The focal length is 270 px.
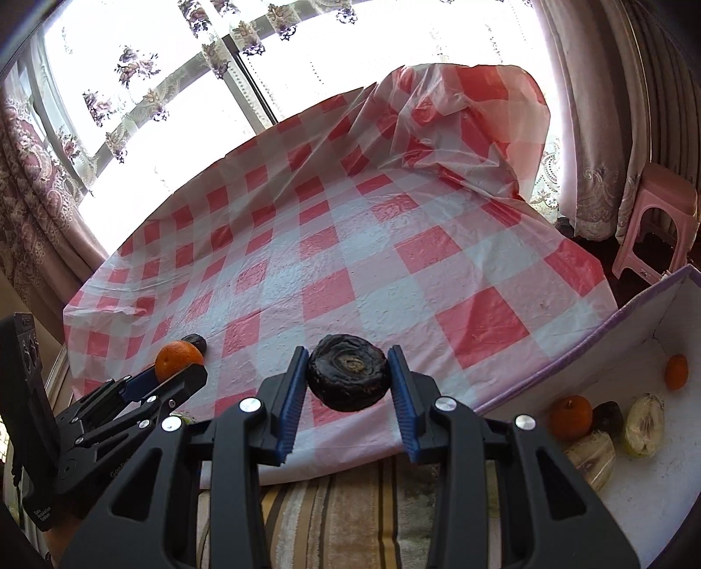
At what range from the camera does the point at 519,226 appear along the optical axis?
9.01 inches

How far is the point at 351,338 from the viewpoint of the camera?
4.83 inches

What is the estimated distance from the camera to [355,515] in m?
0.13

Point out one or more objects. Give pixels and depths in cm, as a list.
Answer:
- dark wrinkled fruit (348,378): 10.0 cm

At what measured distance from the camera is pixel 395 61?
510mm

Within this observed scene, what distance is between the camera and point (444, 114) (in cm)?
26.4

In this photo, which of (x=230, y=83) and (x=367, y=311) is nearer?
(x=367, y=311)

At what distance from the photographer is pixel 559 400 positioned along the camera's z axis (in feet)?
0.57

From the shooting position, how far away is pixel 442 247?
0.26 metres

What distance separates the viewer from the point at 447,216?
287mm

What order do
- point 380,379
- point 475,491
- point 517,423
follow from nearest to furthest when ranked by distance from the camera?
point 475,491 → point 517,423 → point 380,379

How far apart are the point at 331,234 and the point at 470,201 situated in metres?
0.19

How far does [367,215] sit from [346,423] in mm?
277

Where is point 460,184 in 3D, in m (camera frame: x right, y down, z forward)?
(0.149, -0.140, 0.324)

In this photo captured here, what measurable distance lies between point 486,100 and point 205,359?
0.45m

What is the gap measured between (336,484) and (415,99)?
43.8 centimetres

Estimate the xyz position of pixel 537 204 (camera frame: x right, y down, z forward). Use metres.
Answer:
(0.761, -0.338, 0.860)

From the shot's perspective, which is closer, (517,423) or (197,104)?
(517,423)
